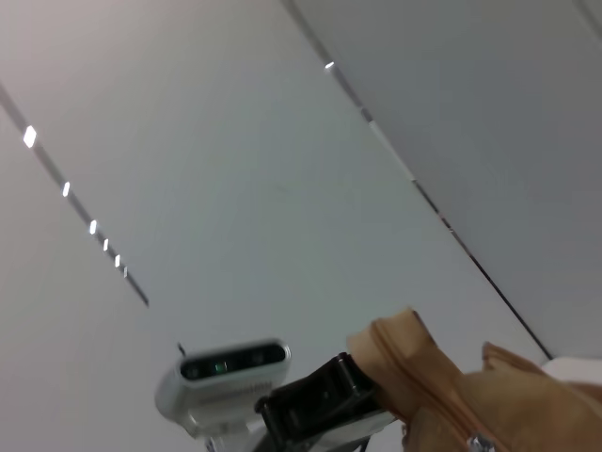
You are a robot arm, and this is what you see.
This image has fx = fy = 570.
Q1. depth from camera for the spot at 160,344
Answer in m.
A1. 0.760 m

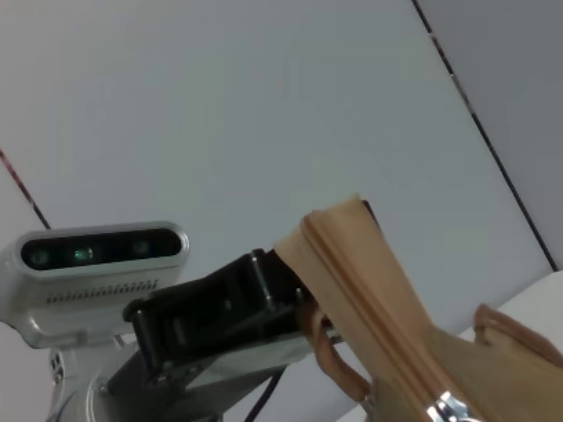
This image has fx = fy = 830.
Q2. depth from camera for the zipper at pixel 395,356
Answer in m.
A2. 0.214 m

